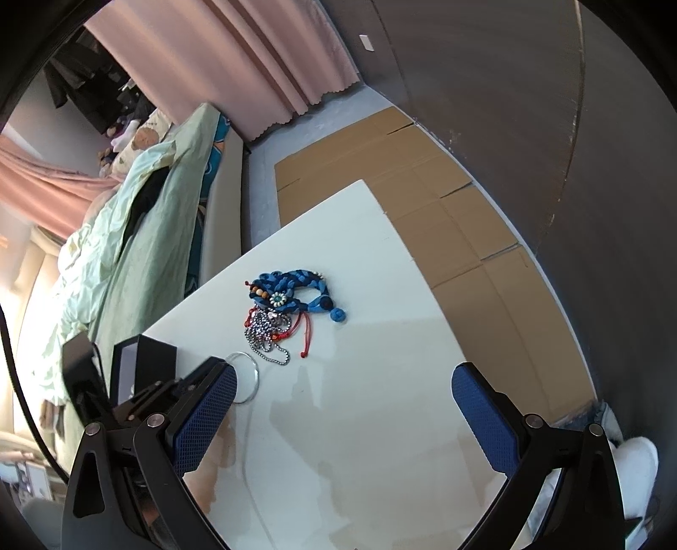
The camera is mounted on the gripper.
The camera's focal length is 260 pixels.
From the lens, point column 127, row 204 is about 22 in away.
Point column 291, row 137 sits 49 in from the camera.
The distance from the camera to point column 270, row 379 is 8 in.
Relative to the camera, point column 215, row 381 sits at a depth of 3 in.
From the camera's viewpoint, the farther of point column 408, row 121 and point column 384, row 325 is point column 408, row 121.
